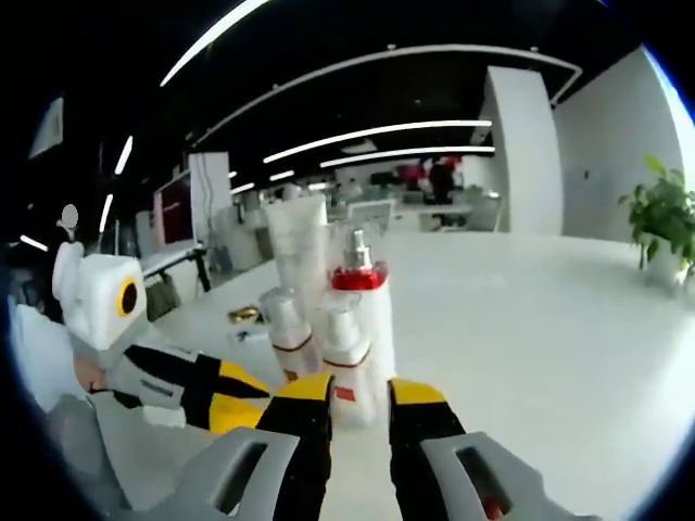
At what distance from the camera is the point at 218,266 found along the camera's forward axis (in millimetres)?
3551

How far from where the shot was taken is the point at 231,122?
2.66 meters

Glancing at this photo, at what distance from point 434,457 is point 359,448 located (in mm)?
134

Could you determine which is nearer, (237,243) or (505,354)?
(505,354)

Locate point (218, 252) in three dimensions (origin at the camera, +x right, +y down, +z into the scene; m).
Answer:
(-2.519, -0.341, 3.473)

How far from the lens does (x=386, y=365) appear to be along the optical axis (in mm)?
183

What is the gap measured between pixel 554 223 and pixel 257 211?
393.9 centimetres

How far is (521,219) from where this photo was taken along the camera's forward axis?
2138 mm

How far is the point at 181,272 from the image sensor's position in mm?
1479

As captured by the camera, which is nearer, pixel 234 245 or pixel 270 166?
pixel 234 245

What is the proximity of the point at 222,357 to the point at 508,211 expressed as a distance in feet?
9.23

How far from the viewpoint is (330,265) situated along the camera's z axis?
0.17 metres

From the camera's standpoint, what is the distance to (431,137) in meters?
3.49

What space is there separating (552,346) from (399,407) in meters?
0.26

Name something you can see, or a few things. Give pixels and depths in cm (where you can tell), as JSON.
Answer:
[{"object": "tall white tube", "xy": [297, 244], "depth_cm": 17.3}, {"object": "red collar", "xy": [359, 280], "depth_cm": 16.1}, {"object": "potted plant", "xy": [664, 224]}]

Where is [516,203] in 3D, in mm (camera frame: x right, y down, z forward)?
(1733, -771, 2105)

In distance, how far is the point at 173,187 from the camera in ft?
1.79

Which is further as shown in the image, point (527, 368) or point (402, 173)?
point (402, 173)
